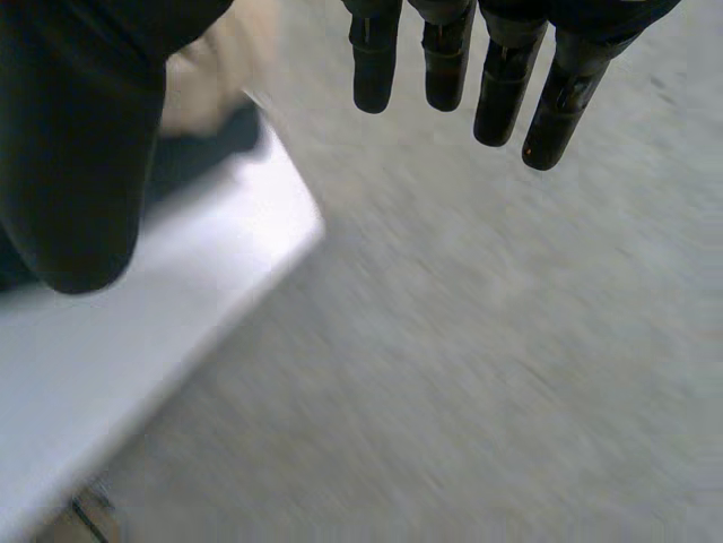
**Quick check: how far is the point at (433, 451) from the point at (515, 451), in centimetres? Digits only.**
11.4

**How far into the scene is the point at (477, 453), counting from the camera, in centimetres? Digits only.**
62.7

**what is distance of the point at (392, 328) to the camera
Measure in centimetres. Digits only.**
58.9

